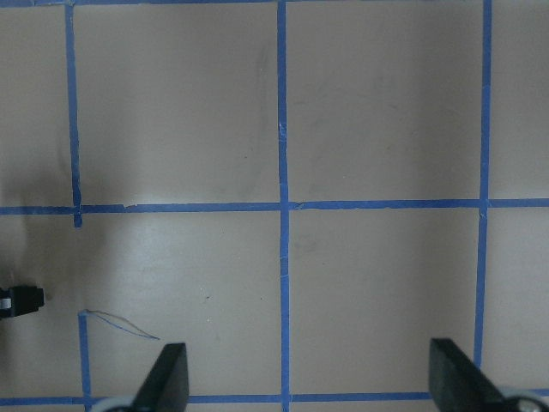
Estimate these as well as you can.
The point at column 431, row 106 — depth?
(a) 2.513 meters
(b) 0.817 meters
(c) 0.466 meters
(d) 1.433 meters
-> c
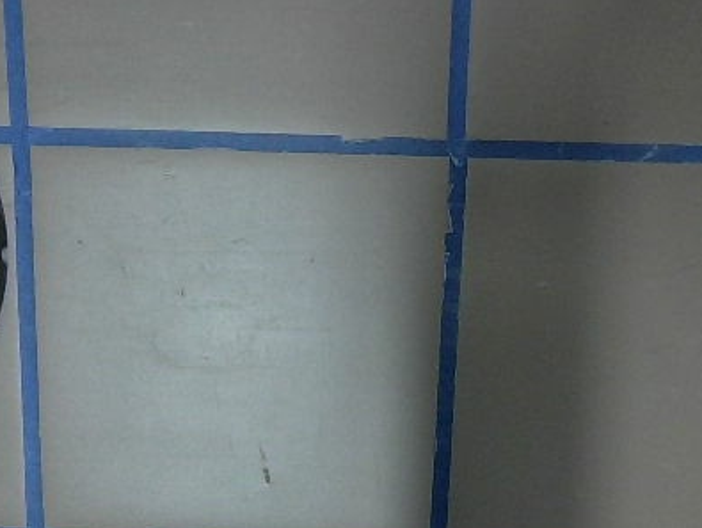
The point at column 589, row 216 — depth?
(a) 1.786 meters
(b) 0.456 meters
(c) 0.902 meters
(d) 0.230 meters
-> b
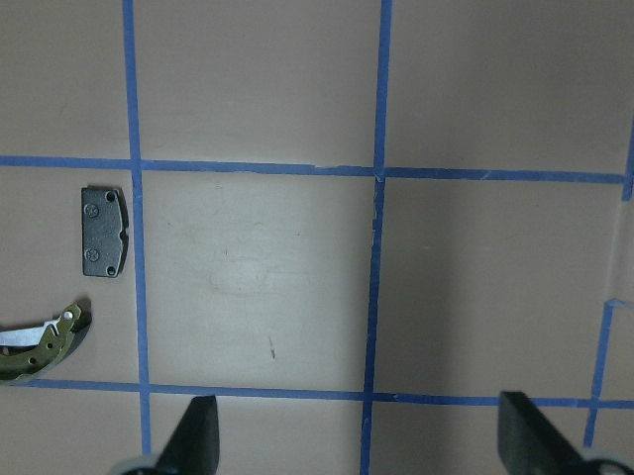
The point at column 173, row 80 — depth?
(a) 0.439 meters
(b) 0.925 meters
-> a
